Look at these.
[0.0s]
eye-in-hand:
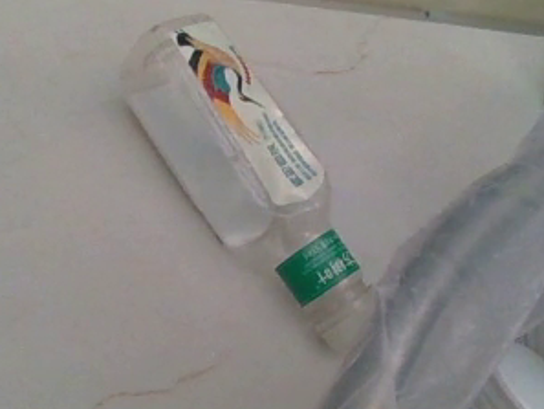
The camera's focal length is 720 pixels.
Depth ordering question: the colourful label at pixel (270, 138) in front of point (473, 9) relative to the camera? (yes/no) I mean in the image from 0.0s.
Yes
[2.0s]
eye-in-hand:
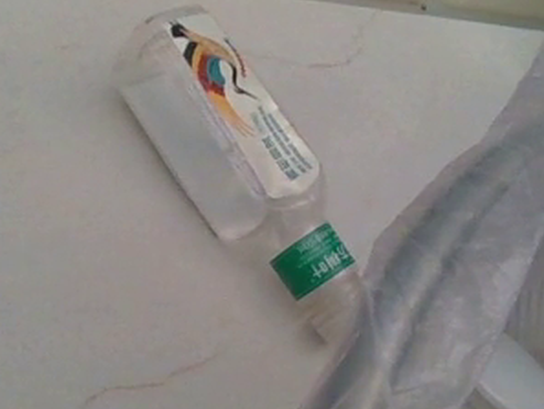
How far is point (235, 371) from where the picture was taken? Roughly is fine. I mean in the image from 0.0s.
About 39 cm
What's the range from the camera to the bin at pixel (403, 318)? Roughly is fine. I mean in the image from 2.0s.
About 9 cm
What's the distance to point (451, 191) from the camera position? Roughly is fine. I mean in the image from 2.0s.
About 10 cm
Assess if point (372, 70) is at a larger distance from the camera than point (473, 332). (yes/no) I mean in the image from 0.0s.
Yes
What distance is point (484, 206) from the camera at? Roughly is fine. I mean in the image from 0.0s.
About 10 cm
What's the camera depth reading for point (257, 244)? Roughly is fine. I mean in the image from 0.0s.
About 41 cm
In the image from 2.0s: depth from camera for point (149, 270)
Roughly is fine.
About 40 cm
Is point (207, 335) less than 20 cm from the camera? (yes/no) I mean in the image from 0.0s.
No
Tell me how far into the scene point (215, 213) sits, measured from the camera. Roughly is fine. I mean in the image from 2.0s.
About 41 cm
